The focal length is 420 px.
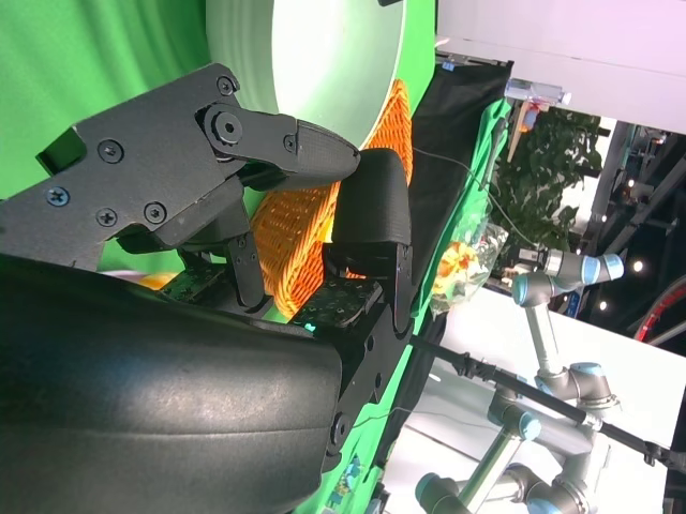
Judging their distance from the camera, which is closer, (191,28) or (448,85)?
(191,28)

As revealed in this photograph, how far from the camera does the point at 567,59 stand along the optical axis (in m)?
2.660

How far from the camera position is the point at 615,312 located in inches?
236.93

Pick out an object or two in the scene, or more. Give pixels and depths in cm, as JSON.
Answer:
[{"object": "basket", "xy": [312, 214], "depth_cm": 37.8}]

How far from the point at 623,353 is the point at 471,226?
1.277 meters

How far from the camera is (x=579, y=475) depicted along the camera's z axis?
4.750 ft

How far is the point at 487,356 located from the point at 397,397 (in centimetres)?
88.1

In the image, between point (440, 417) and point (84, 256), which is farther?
point (440, 417)

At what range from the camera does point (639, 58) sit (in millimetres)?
2403

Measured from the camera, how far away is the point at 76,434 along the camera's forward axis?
0.061 m

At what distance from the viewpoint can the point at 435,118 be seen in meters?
1.180

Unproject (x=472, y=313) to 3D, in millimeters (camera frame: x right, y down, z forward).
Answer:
(584, 271, 1974)

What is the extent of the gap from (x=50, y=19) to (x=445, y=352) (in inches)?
32.02

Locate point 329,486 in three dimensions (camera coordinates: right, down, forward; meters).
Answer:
(-0.039, 0.458, 0.820)

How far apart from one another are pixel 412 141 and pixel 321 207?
2.834 feet

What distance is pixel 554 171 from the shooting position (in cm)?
443.0

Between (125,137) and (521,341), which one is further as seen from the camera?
(521,341)

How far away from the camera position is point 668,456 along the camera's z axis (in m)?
0.727
